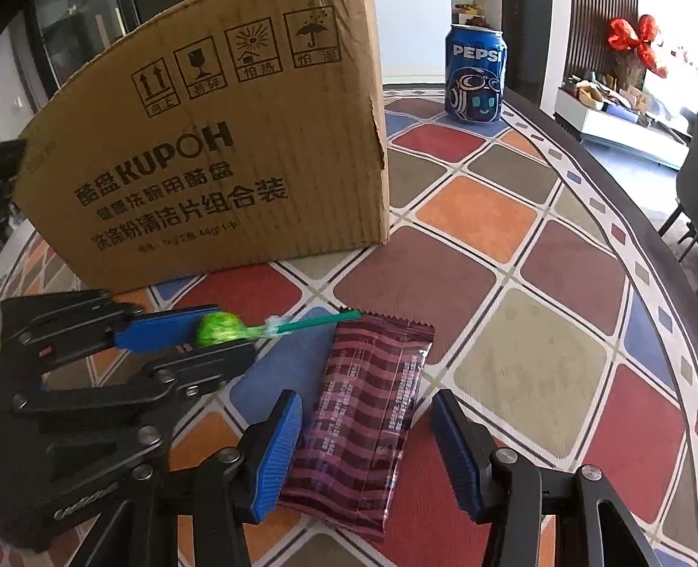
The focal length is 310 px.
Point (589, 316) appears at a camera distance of 12.9 centimetres.
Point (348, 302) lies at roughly 15.6 centimetres from the camera.
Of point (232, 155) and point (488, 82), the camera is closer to point (232, 155).
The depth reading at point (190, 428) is 12.4 centimetres.
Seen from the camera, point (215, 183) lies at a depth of 12.9 centimetres.
